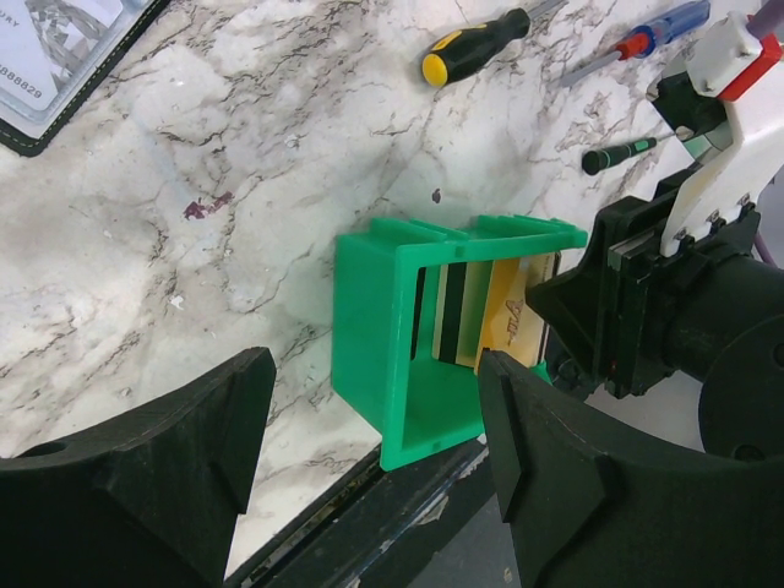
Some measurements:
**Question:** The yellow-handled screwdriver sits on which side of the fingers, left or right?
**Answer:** Right.

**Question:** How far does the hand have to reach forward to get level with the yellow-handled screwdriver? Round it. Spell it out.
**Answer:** Twenty centimetres.

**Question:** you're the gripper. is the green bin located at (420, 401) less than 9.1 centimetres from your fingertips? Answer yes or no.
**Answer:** No.

